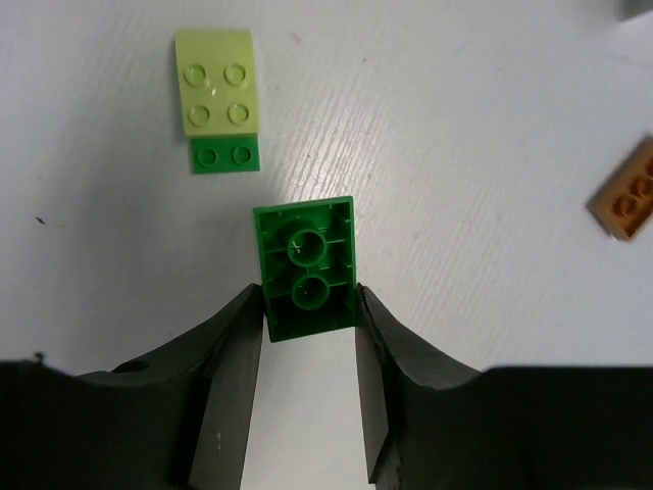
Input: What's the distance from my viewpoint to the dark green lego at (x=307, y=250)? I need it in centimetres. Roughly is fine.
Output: 13 cm
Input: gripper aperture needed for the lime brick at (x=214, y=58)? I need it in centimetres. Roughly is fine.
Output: 3 cm
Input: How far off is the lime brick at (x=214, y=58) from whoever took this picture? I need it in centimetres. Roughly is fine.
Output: 17 cm
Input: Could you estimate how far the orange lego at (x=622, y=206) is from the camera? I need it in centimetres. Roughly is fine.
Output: 24 cm
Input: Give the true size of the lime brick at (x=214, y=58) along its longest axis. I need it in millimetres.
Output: 45 mm
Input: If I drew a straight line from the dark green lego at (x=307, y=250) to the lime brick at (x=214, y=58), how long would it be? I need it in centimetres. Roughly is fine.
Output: 10 cm
